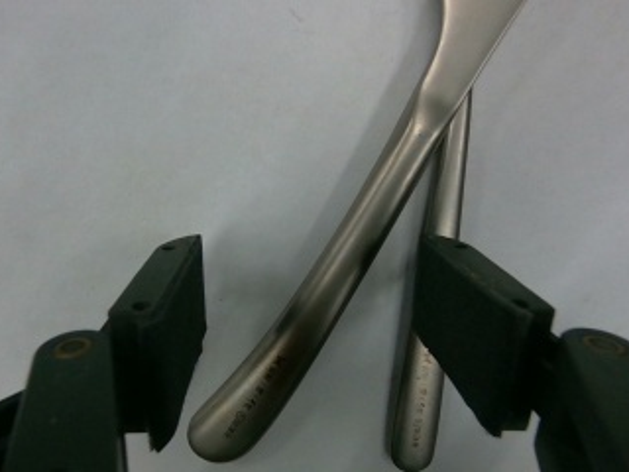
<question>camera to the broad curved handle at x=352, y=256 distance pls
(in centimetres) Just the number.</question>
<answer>11.6</answer>
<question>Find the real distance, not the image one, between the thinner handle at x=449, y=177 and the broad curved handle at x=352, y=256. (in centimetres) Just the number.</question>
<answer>3.3</answer>
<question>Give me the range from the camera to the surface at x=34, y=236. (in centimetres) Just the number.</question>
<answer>10.8</answer>
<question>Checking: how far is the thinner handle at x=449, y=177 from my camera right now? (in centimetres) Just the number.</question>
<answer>11.6</answer>
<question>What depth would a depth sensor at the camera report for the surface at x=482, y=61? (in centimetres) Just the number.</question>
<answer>11.3</answer>
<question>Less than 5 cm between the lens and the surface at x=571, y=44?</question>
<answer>No.</answer>
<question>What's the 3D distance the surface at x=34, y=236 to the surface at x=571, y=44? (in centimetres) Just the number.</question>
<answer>15.0</answer>
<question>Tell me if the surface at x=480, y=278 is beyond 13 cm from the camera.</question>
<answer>No.</answer>
